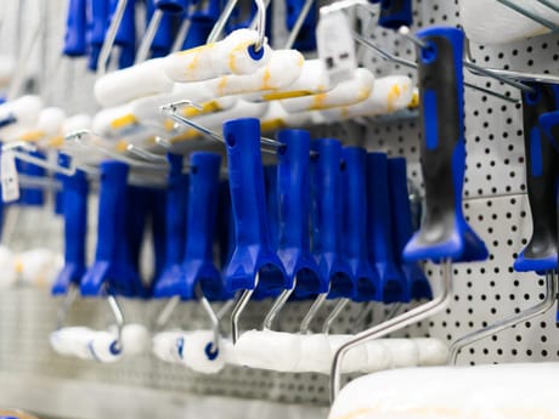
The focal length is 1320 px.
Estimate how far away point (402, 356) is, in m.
0.954
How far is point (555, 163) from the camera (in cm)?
87.0
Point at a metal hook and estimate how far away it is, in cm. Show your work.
Position in the image: (414, 67)
Opposite edges: (353, 37), (518, 102)
Apparent size = √((518 − 353)² + (102 − 37)²) = 177 px
Physical size ≈ 12.1 cm
Distance = focal length × physical size ÷ apparent size = 1320 × 12.1 ÷ 177 = 90.2 cm
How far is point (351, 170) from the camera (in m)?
0.973
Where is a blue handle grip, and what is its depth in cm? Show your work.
Position in the image: (442, 151)
Opposite edges: (440, 27), (445, 258)
Apparent size = √((445 − 440)² + (258 − 27)²) = 231 px
Physical size ≈ 14.0 cm
Distance = focal length × physical size ÷ apparent size = 1320 × 14.0 ÷ 231 = 80.0 cm
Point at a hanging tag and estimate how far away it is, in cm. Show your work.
Position in the image: (336, 46)
Opposite edges: (331, 12), (340, 81)
Apparent size = √((340 − 331)² + (81 − 12)²) = 70 px
Physical size ≈ 4.2 cm
Distance = focal length × physical size ÷ apparent size = 1320 × 4.2 ÷ 70 = 79.2 cm
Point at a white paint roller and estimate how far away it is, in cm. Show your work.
Position in the image: (219, 58)
Opposite edges: (165, 71), (270, 47)
Apparent size = √((270 − 165)² + (71 − 47)²) = 108 px
Physical size ≈ 7.2 cm
Distance = focal length × physical size ÷ apparent size = 1320 × 7.2 ÷ 108 = 88.0 cm
